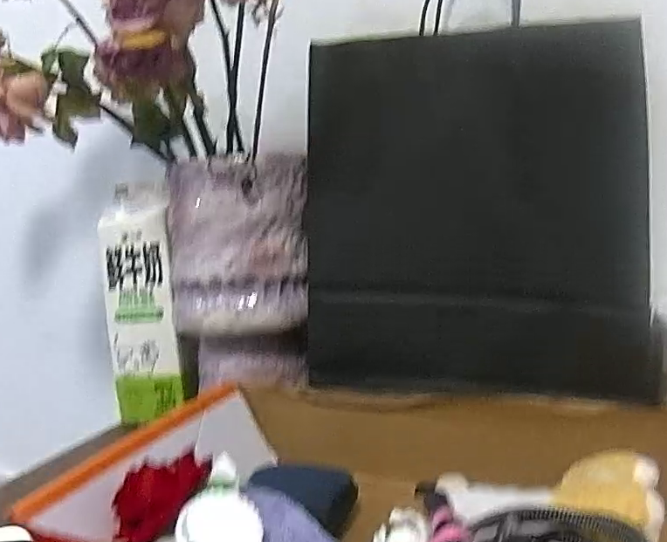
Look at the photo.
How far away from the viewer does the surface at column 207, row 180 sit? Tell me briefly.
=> I'd say 0.510 m.
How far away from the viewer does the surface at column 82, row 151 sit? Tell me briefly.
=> I'd say 0.733 m.
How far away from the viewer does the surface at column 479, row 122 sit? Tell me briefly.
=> I'd say 0.442 m.
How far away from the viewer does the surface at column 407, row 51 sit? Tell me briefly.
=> I'd say 0.463 m.
